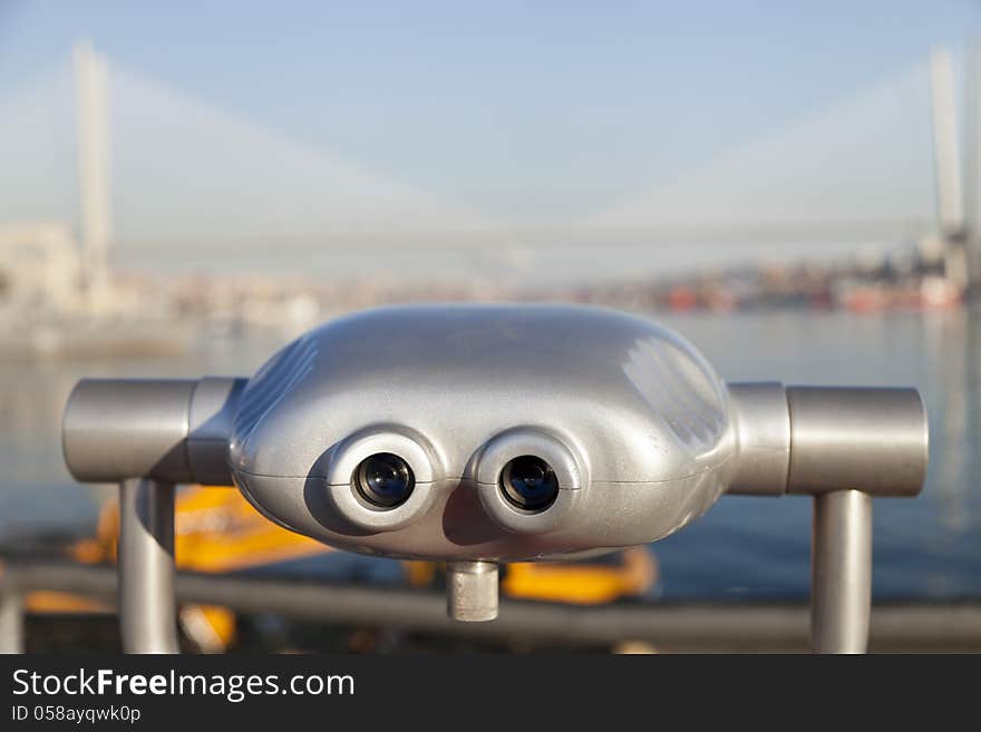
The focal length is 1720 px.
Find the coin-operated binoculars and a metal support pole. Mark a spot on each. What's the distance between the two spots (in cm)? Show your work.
Coin-operated binoculars: at (492, 452), depth ≈ 76.2 cm
Metal support pole: at (147, 567), depth ≈ 94.9 cm
Difference across the image ≈ 20.4 cm
Depth difference = 94.9 - 76.2 = 18.7 cm
Straight-line distance = √(difference across the image² + depth difference²) = √(20.4² + 18.7²) = 27.7 cm
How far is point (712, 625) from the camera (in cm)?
113.3
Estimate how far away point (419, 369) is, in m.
0.799
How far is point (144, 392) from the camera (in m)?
0.926
